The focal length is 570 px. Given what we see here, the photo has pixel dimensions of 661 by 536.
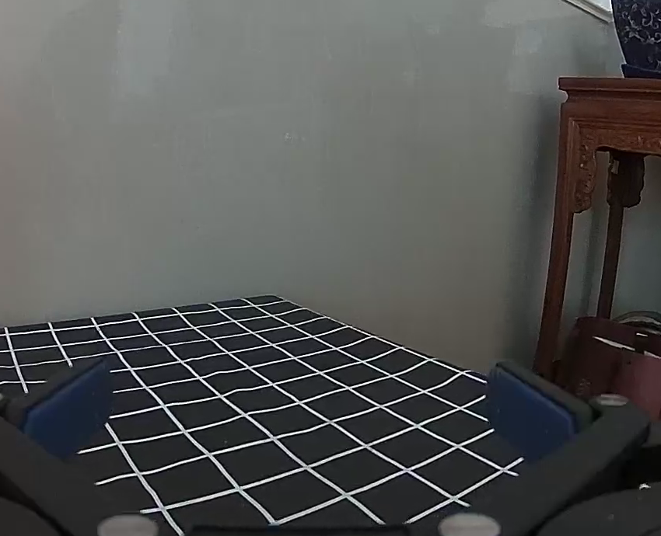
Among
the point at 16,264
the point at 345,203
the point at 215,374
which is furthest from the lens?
the point at 345,203

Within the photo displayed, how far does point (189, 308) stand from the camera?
616 mm

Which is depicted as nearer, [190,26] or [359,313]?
[190,26]

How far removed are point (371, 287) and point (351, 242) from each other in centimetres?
7.7

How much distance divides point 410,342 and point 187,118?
0.48m

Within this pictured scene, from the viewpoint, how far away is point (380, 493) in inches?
11.85

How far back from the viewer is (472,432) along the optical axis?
14.52 inches

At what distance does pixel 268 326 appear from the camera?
0.57 metres

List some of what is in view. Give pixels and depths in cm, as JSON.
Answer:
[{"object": "carved wooden stand", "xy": [651, 126], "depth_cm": 75.9}]

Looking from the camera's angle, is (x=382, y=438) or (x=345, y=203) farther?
(x=345, y=203)

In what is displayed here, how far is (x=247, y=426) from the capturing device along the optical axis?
373 millimetres

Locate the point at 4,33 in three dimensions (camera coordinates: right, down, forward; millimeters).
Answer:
(-317, -225, 466)

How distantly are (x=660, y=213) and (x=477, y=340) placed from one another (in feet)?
1.67

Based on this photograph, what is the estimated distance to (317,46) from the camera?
69.2 centimetres

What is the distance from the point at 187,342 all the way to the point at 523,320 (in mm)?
755

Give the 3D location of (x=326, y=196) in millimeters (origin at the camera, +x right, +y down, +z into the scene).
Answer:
(-5, -91, 739)

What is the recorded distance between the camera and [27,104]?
0.50 m

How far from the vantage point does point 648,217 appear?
1097 mm
